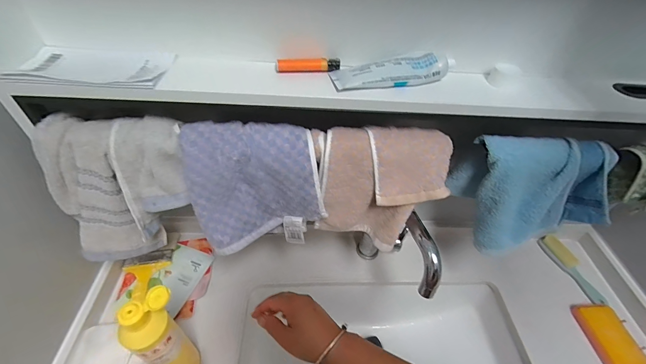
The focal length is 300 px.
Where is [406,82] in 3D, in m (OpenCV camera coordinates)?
(0.103, -0.121, 0.369)

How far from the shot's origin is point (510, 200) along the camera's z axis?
43.6 centimetres

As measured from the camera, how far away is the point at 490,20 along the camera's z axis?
2.289ft

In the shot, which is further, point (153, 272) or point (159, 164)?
point (153, 272)

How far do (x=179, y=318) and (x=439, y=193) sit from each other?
495 mm

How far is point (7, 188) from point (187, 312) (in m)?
0.331

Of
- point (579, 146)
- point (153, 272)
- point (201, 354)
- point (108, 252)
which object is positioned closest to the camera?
point (579, 146)

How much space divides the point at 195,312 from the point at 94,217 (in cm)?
25.2

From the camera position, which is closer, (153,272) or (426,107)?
(426,107)

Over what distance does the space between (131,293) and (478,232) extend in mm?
636

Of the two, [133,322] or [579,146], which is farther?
[579,146]

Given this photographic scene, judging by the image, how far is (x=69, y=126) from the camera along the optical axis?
0.372 meters

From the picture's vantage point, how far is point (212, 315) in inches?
22.36

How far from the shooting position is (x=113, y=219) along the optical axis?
0.425 m

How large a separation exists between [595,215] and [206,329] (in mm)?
655

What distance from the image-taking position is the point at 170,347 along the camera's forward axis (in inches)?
15.20

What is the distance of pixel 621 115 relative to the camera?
0.365 metres

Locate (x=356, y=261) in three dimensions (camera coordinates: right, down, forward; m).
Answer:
(0.074, 0.175, 0.660)

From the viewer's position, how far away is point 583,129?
15.56 inches

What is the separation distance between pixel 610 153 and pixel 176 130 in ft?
1.901

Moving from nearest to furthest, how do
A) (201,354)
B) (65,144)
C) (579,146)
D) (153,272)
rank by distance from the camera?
(65,144)
(579,146)
(201,354)
(153,272)

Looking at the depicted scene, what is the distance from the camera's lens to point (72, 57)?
362mm

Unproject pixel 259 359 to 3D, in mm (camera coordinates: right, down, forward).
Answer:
(-123, 343, 580)
